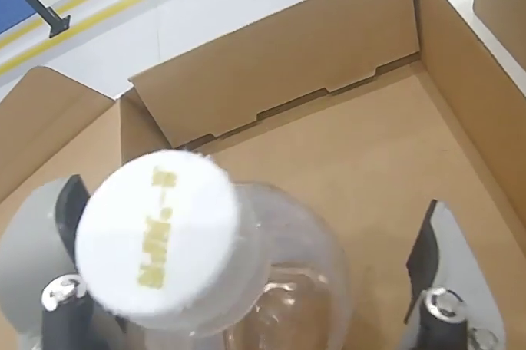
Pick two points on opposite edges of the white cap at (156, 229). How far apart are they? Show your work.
True span ≈ 4.0 cm
Opposite edges: (117, 170), (222, 327)
Span in the image = √((222 − 117)² + (327 − 170)²) = 189 px
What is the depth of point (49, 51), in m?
2.02
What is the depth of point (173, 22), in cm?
173.9
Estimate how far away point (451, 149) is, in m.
0.24
